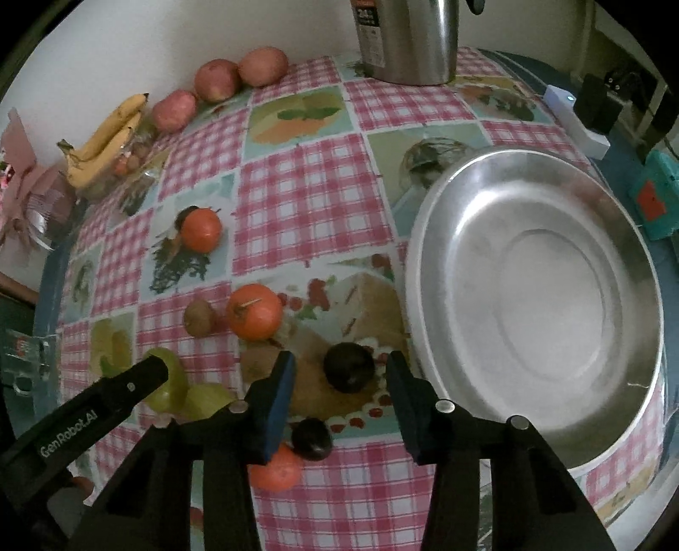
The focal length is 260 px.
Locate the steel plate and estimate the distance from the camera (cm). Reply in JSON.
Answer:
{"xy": [425, 262], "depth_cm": 13.4}

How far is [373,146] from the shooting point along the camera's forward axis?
0.663 feet

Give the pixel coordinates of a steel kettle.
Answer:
(408, 38)

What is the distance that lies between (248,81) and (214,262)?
0.970ft

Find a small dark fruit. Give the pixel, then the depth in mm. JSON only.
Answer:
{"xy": [312, 438], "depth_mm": 126}

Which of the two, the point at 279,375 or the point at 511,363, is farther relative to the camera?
the point at 511,363

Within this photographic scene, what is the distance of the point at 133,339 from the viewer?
19.5 centimetres

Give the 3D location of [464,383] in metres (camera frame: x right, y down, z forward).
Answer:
(0.071, 0.052, 0.128)

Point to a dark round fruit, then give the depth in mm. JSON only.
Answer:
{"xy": [349, 368], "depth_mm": 134}

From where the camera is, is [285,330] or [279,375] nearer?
[279,375]

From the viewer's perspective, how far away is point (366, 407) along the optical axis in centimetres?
14.4

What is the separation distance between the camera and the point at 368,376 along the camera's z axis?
136 millimetres

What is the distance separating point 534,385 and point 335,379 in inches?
5.07

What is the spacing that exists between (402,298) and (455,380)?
0.203 ft

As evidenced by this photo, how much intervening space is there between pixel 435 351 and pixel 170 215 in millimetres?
278

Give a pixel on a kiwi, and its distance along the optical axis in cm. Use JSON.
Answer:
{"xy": [198, 317], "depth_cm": 16.1}

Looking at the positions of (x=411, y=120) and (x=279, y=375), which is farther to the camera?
(x=411, y=120)

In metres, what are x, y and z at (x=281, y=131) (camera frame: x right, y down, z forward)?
(-0.060, -0.168, 0.232)

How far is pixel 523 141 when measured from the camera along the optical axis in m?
0.178

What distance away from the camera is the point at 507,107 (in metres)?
0.195

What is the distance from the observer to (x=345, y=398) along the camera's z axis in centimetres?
14.9

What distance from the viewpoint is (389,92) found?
226mm
